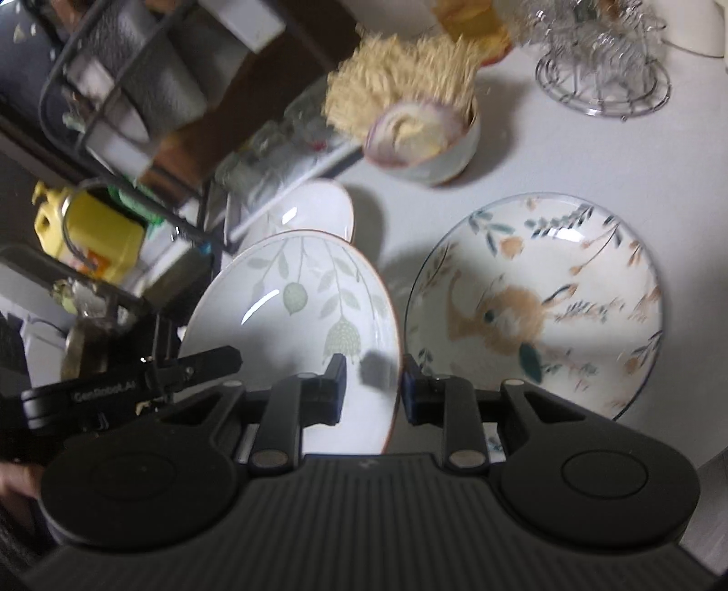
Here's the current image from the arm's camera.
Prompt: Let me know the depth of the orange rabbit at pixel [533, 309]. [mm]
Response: Depth: 224 millimetres.

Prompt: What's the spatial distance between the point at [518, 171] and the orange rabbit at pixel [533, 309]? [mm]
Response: 142 millimetres or so.

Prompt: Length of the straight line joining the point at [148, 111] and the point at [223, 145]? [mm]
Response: About 151 millimetres, straight-line.

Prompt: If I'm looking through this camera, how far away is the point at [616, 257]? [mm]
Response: Estimated at 193 millimetres.

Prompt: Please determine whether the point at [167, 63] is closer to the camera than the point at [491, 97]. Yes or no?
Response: yes

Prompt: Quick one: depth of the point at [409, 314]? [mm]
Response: That's 254 millimetres.

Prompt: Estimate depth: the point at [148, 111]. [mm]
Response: The point at [148, 111] sits about 292 millimetres away.

